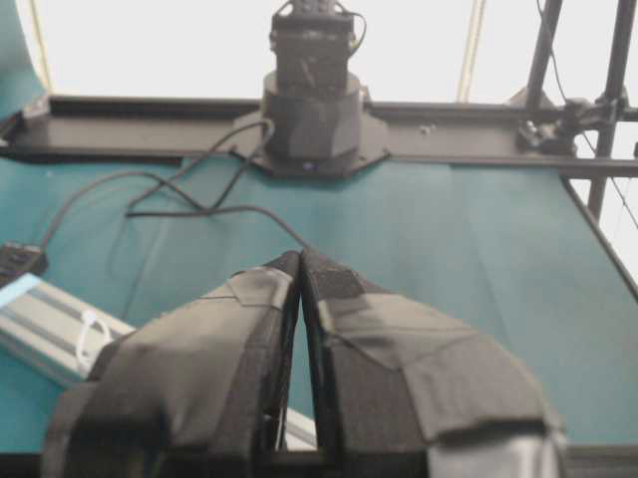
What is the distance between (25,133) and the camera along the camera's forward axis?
851 mm

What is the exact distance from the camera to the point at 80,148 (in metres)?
0.808

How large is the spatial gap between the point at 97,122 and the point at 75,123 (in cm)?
3.0

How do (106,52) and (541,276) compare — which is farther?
(106,52)

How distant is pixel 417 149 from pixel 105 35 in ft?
2.984

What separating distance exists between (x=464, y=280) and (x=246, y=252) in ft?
0.721

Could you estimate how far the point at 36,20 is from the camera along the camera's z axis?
1.415 meters

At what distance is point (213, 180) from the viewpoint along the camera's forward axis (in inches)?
30.20

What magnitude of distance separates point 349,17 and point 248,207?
0.239 m

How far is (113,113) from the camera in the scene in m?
0.913

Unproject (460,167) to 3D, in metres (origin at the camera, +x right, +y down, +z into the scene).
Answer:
(0.198, -0.087, 0.821)

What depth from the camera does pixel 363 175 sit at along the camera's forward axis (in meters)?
0.793

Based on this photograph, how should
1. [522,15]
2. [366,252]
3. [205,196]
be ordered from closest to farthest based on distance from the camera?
[366,252], [205,196], [522,15]

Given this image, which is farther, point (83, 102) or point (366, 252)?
point (83, 102)

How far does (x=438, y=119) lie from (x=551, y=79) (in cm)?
16.5

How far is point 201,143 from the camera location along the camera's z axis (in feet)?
2.737

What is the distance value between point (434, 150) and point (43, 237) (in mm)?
489

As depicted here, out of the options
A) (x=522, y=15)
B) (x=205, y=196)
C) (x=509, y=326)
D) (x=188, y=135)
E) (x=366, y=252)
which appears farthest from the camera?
(x=522, y=15)

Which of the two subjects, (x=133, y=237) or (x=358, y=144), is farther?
(x=358, y=144)

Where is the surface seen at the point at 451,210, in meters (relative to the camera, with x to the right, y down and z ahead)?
(0.166, -0.028, 0.731)

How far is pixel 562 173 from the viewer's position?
80.1 centimetres

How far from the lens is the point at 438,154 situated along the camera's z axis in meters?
0.822

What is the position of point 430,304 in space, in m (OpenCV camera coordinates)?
(0.115, 0.065, 0.593)
